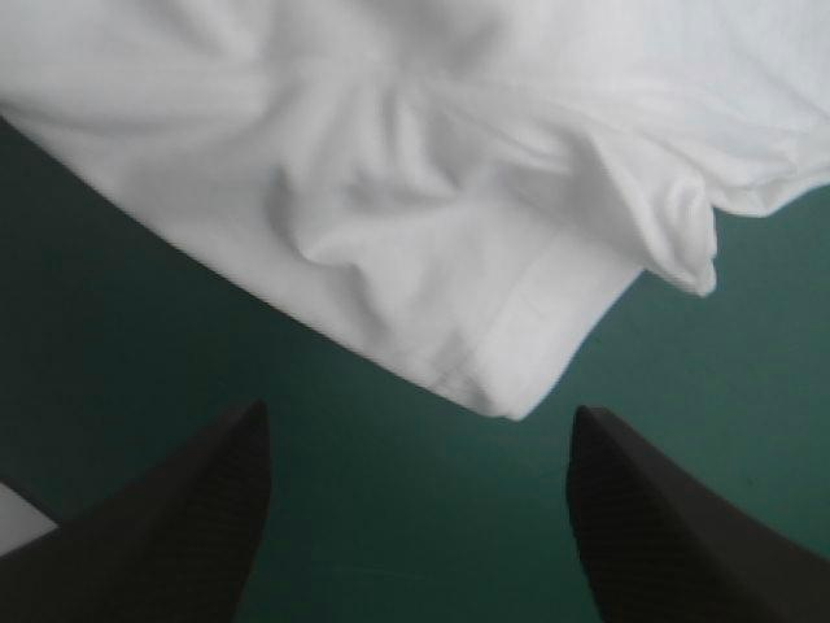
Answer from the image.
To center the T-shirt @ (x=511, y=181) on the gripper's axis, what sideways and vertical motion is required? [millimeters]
27 millimeters right / 34 millimeters up
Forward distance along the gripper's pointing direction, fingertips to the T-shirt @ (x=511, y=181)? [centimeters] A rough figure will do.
9 centimeters
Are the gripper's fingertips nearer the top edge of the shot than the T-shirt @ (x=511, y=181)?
no
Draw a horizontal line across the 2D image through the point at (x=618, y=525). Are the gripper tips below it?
no
